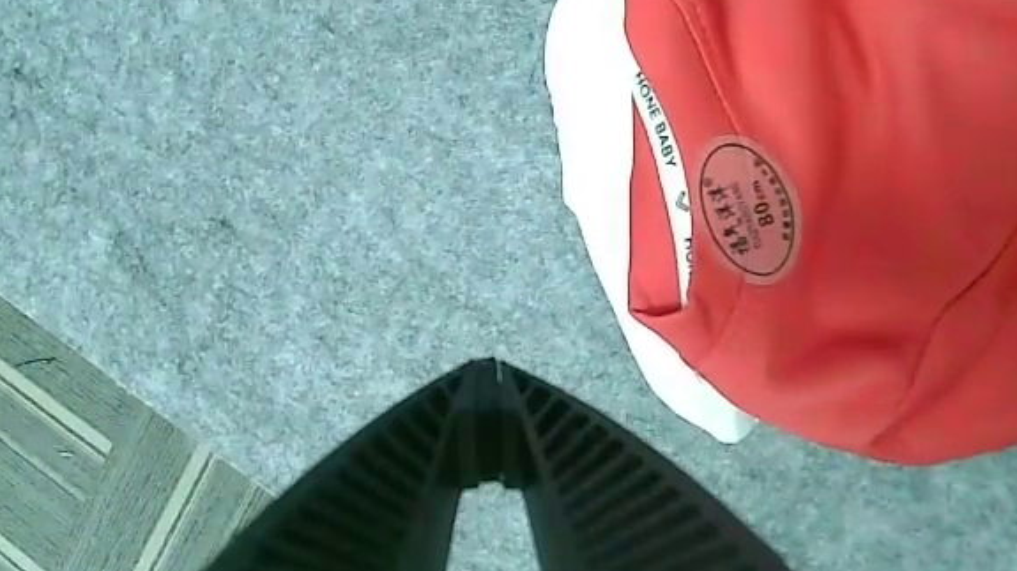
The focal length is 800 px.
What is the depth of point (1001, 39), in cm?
19.5
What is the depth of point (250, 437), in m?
0.294
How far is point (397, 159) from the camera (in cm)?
27.6
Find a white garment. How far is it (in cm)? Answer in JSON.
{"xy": [589, 62], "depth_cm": 23.3}
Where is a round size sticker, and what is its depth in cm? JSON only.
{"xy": [750, 207], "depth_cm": 19.4}
